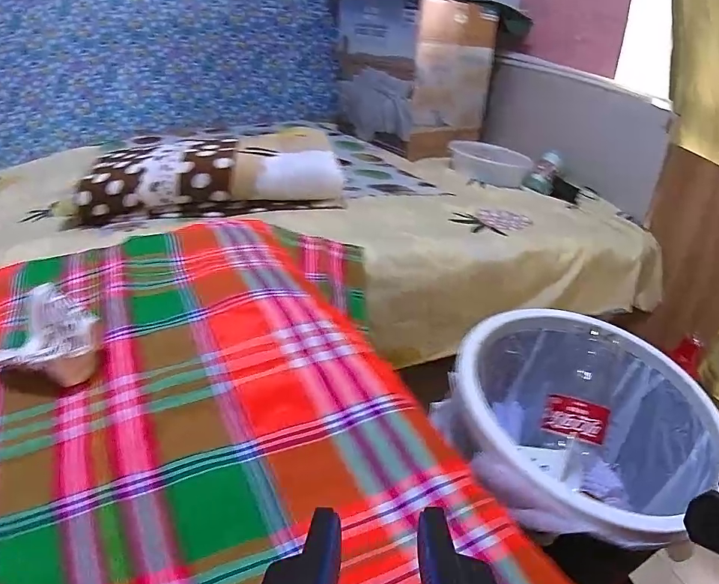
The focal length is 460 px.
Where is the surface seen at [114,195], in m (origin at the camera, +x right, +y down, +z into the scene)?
(-0.407, -0.183, 0.695)

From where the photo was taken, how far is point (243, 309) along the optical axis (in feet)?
1.10

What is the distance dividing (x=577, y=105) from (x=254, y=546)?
1.30m

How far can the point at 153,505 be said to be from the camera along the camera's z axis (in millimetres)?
191

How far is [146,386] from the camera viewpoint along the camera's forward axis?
0.856 ft

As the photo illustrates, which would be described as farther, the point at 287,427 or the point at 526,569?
the point at 287,427

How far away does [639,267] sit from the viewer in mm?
893

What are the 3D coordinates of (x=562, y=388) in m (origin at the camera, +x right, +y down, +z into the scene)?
(0.200, 0.089, 0.416)

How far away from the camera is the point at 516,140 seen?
1.32 metres

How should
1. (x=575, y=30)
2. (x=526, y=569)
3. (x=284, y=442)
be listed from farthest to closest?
(x=575, y=30) > (x=284, y=442) > (x=526, y=569)

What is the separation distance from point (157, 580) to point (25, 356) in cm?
18.9

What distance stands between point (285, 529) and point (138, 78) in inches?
54.83

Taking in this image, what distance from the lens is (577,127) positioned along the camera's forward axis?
1.13m

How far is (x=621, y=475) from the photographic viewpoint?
38.7 cm

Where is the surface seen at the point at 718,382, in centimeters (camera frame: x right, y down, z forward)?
(87.3, 16.6, 86.3)

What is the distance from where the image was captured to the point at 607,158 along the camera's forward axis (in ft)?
3.51

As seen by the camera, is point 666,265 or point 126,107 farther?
point 126,107

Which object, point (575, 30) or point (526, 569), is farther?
point (575, 30)

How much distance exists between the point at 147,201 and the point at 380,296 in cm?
42.5

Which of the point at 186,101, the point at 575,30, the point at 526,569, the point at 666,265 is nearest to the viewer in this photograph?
the point at 526,569

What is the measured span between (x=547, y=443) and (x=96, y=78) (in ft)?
4.67

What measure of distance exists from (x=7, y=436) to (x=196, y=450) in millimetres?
130

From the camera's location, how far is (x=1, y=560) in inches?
5.74
